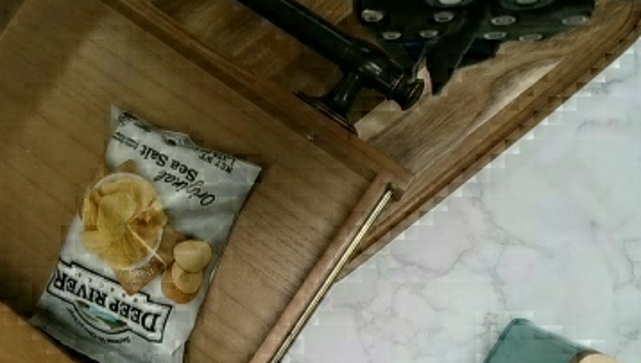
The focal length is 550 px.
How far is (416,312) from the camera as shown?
43.9cm

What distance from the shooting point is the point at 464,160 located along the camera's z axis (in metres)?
0.43

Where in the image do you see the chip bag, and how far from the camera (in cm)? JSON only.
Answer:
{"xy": [142, 244], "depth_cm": 38.5}

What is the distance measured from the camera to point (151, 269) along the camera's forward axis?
38.6 cm

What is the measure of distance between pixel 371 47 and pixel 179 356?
0.26 metres

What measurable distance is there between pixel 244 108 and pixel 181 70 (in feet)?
0.20

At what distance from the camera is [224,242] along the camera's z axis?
0.42 m

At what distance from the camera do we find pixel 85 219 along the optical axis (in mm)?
401

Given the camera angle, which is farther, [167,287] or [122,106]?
[122,106]

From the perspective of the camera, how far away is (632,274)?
0.43m

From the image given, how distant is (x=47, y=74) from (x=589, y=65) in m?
0.43

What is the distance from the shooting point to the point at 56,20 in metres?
0.45

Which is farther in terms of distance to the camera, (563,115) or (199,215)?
(563,115)

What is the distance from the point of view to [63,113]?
17.60 inches

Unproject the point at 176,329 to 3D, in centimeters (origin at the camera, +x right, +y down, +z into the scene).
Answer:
(-10.1, 10.4, 39.0)

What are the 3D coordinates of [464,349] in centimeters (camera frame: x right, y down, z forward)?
(11.2, 13.1, 43.4)

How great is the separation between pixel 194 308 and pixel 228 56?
0.18 meters
